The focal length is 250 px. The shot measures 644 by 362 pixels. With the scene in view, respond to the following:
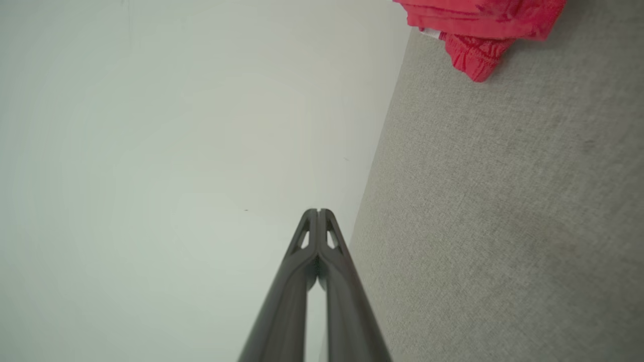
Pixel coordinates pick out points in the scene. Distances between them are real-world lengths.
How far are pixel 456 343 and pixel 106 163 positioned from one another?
0.618 metres

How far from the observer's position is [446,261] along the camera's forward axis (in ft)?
0.640

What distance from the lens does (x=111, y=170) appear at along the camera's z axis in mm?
480

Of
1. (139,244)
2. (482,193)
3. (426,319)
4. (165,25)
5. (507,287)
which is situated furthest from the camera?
(139,244)

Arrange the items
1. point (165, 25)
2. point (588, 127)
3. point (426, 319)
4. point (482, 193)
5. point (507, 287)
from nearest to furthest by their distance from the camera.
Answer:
point (588, 127) < point (507, 287) < point (482, 193) < point (426, 319) < point (165, 25)

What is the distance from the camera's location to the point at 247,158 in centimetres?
48.7

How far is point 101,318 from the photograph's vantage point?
0.586 metres

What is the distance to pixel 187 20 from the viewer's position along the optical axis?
16.77 inches

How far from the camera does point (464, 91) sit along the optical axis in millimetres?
208

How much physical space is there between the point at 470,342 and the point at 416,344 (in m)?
0.070

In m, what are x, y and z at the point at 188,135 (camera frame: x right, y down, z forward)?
(-0.252, -0.086, 0.470)

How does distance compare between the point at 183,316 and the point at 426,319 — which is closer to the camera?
the point at 426,319

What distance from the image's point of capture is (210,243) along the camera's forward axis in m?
0.527

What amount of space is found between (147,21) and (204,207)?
34.9 cm

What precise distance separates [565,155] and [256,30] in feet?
1.591

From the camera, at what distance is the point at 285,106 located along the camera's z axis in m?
0.477

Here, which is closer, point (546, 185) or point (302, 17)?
point (546, 185)

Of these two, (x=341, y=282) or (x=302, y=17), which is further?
(x=302, y=17)

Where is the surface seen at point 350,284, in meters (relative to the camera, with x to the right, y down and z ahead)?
(0.008, 0.028, 0.067)

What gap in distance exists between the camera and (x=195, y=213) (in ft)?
1.670

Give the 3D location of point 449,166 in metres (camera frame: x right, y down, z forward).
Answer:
(0.111, -0.012, 0.215)

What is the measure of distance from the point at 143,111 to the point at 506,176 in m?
0.553

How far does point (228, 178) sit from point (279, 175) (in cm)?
10.1
